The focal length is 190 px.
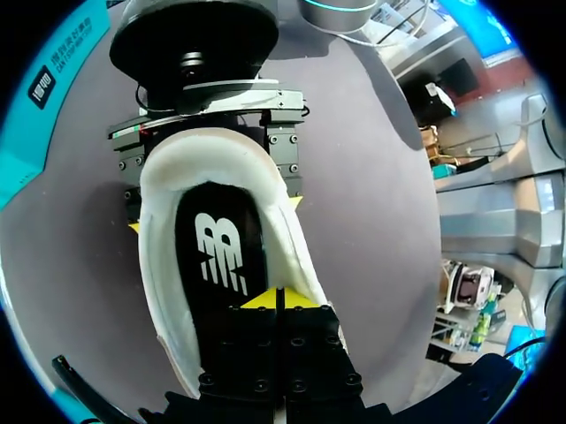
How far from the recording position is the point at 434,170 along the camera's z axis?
2.516 ft

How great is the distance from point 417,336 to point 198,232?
44.0cm

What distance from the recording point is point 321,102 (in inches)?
7.91

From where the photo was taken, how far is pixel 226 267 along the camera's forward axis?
0.396ft

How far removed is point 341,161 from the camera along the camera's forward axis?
0.662 feet

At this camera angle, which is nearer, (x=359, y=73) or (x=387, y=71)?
(x=359, y=73)

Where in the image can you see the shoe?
(164, 256)

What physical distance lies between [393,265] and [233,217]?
0.728 feet

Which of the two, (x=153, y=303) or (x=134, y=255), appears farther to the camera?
(x=134, y=255)

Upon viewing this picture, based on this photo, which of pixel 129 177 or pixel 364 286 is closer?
pixel 129 177

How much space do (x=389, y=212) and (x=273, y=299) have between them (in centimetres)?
20.4

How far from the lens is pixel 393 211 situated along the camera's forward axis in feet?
0.739

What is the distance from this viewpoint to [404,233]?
0.232 meters

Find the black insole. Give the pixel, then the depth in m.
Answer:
(222, 248), 0.121 m

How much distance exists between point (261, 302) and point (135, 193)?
103 millimetres

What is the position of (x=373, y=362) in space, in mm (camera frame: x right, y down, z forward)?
(151, 239, 207)

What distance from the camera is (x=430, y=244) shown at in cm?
26.1

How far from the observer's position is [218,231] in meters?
0.120

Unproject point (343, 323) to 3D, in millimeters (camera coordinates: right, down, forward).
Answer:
(75, 129, 190)
